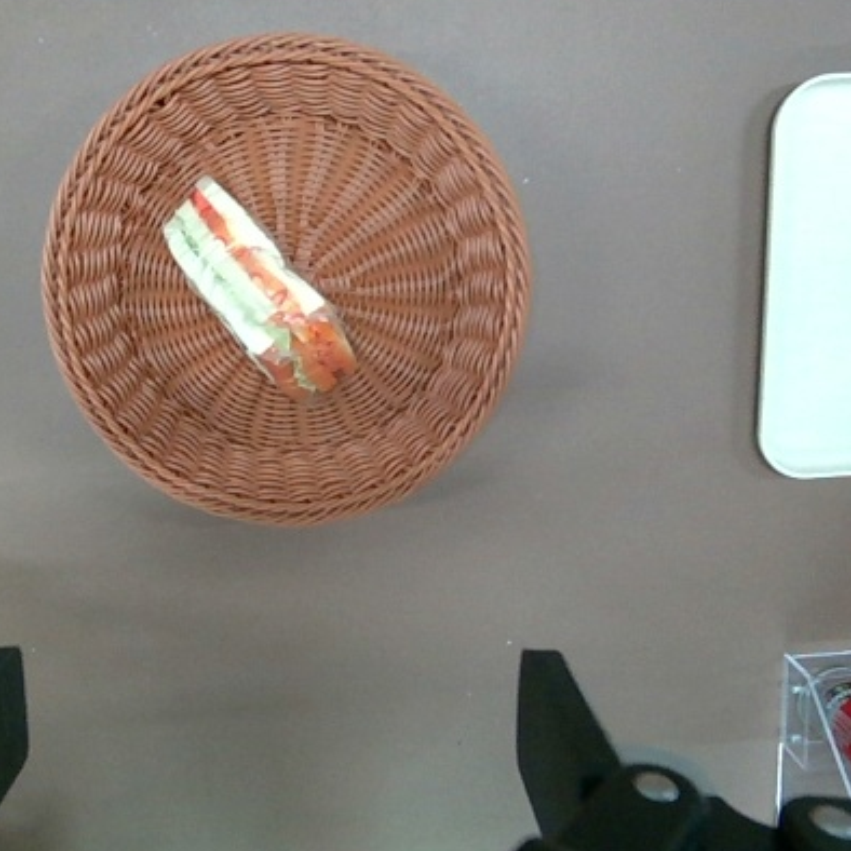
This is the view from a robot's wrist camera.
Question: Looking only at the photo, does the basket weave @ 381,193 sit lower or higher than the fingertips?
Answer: higher

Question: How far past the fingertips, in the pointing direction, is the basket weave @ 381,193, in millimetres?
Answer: 398 millimetres

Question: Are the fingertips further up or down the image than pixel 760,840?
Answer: up

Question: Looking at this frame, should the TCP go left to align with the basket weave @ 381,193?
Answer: no

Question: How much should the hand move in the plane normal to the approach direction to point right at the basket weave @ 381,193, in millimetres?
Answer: 40 millimetres to the right / 116 millimetres up

